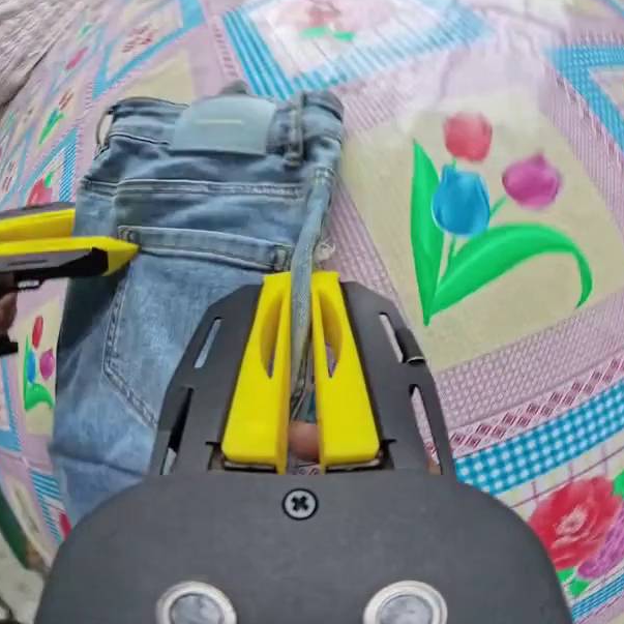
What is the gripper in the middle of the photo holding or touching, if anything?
The edge of the blue jeans
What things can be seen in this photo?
A folded pair of blue jeans, a colourful patterned cloth, and two black and yellow grippers are in view.
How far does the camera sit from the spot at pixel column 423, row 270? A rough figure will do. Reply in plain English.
Somewhere near 17 cm.
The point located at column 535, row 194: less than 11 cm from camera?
No.
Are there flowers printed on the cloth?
Yes, the cloth has flowers printed on it.
